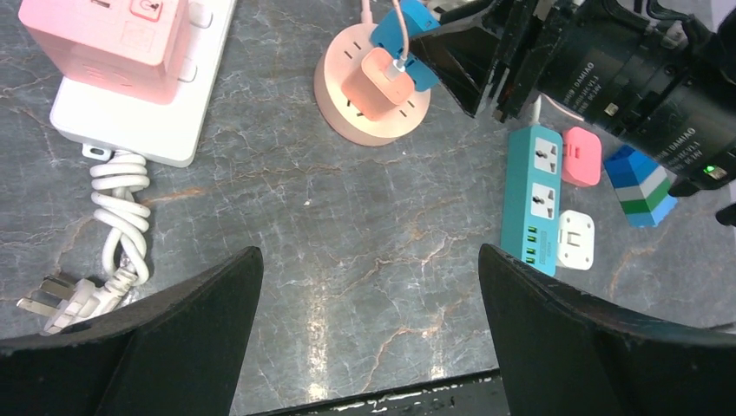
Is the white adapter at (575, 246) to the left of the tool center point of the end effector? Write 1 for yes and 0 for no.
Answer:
0
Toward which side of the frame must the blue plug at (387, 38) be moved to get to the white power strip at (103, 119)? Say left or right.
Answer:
left
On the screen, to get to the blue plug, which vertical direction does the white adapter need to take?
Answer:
up
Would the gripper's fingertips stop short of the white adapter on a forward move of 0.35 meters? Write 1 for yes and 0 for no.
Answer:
0
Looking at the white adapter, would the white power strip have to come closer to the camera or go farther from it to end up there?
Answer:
farther
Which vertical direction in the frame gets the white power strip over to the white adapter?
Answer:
down
